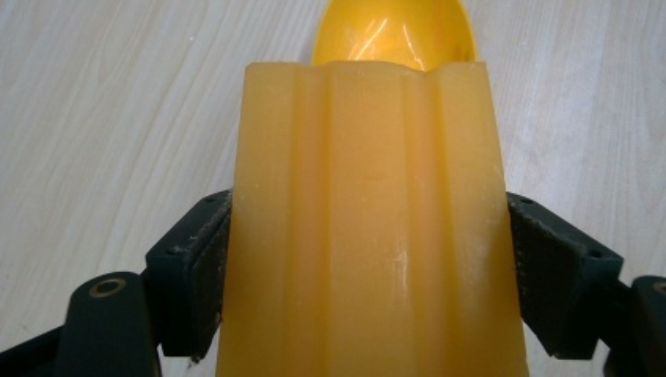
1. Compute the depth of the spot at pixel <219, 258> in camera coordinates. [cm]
~7.7 centimetres
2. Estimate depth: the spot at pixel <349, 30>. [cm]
~21.0 centimetres
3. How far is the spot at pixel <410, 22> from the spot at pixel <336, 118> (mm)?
~157 millimetres
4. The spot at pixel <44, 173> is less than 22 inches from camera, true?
Yes
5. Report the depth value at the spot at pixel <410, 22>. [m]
~0.209 metres
